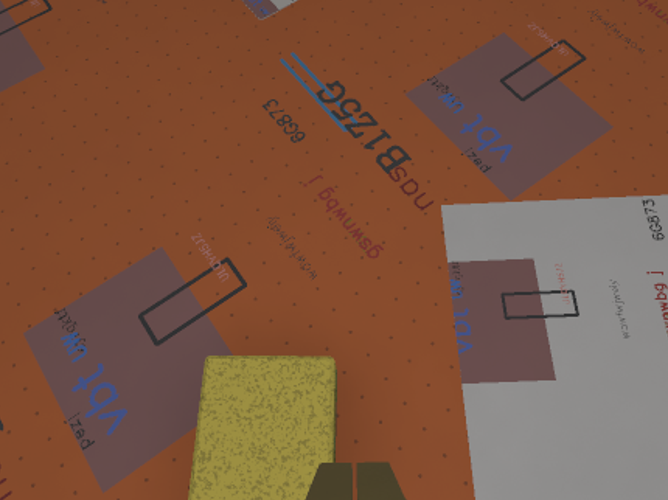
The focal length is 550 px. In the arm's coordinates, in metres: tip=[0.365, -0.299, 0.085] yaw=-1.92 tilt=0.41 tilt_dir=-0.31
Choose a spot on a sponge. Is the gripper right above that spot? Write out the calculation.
Sponge: pixel (253, 458)
Going straight down, the gripper lands at: (359, 496)
Gap right in the image ~ -0.044 m
Gap up in the image ~ 0.016 m
Image right, in the arm's axes = (cos(yaw), sin(yaw)) = (cos(-1.92), sin(-1.92)) = (-0.342, -0.940)
Image up, in the arm's axes = (-sin(yaw), cos(yaw)) = (0.940, -0.342)
Move = gap right * image right + gap up * image up = -0.044 * (-0.342, -0.940) + 0.016 * (0.940, -0.342) = (0.030, 0.036) m
Target = tip + move = (0.365, -0.299) + (0.030, 0.036) = (0.395, -0.263) m
Length of the move = sqrt(0.030**2 + 0.036**2) = 0.047 m
Lined up (within 0.02 m)? 0.047 >= 0.02, so no
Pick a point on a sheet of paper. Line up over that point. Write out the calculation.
Sheet of paper: pixel (625, 418)
Going straight down, the gripper lands at: (359, 496)
Gap right in the image ~ 0.126 m
Gap up in the image ~ 0.031 m
Image right, in the arm's axes = (cos(yaw), sin(yaw)) = (cos(-1.92), sin(-1.92)) = (-0.342, -0.940)
Image up, in the arm's axes = (-sin(yaw), cos(yaw)) = (0.940, -0.342)
Move = gap right * image right + gap up * image up = 0.126 * (-0.342, -0.940) + 0.031 * (0.940, -0.342) = (-0.014, -0.129) m
Target = tip + move = (0.365, -0.299) + (-0.014, -0.129) = (0.351, -0.428) m
Length of the move = sqrt((-0.014)**2 + (-0.129)**2) = 0.130 m
Lined up to begin with (within 0.02 m)? 0.130 >= 0.02, so no
